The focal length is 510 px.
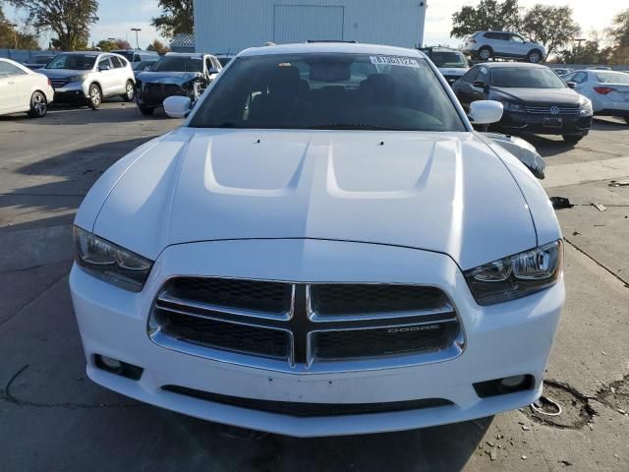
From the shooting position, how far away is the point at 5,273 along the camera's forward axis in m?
4.07

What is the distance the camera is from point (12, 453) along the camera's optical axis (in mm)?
2221

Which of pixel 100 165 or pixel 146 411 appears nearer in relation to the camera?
pixel 146 411

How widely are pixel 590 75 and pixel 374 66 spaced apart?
15.1m

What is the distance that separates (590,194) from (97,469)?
671cm

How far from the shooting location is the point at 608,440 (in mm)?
2352

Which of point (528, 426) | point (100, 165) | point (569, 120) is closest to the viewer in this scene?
point (528, 426)

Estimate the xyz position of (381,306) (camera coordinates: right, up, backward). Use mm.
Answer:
(248, -259, -1887)

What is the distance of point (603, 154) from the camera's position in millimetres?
9945

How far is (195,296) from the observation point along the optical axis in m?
1.95

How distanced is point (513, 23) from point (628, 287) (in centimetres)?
6744

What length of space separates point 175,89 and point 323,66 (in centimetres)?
1054

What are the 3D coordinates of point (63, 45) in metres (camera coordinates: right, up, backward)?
(-22.05, 16.70, -45.00)

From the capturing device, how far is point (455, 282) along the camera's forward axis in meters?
1.85

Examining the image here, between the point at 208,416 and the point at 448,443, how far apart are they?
1085 millimetres

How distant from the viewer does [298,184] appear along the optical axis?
2.21 metres

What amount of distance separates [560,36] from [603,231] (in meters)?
68.5

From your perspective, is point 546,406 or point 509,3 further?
point 509,3

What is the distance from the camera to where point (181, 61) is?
47.6 feet

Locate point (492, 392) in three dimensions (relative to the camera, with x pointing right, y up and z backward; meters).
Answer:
(0.71, -0.63, -2.05)

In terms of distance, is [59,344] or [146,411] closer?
[146,411]

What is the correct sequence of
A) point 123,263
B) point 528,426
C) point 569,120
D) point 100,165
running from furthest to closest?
point 569,120
point 100,165
point 528,426
point 123,263

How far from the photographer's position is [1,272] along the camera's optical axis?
408 cm
